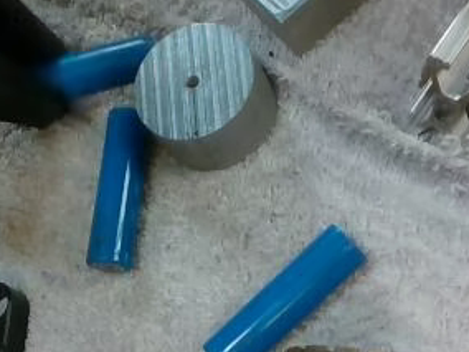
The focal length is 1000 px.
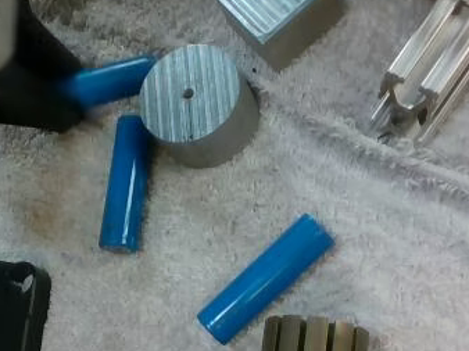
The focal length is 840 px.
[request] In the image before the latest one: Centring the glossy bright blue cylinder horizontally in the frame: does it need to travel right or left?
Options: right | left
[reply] right
